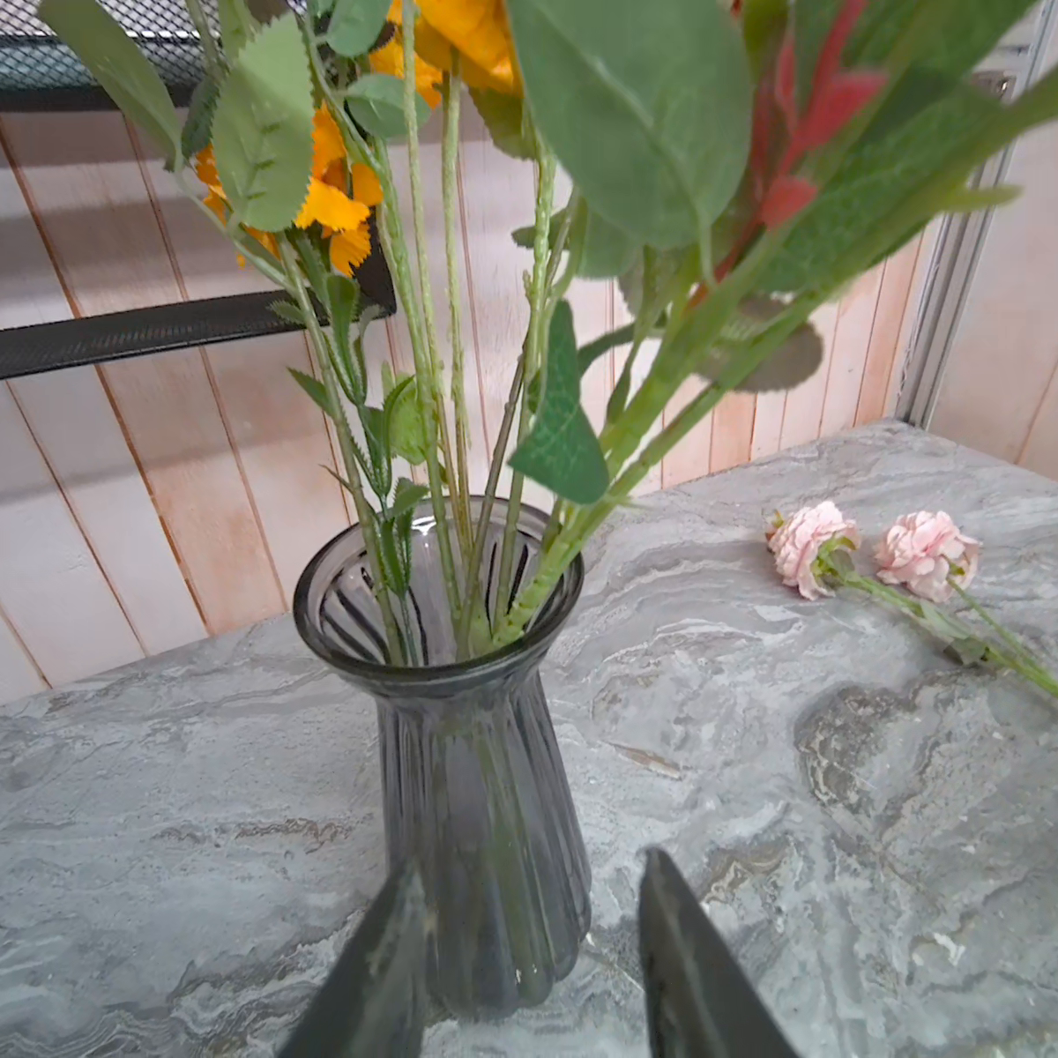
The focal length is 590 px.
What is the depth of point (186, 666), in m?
0.48
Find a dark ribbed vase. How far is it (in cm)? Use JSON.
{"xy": [479, 809], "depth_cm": 21.8}
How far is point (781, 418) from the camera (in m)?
0.72
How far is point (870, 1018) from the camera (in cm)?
27.0
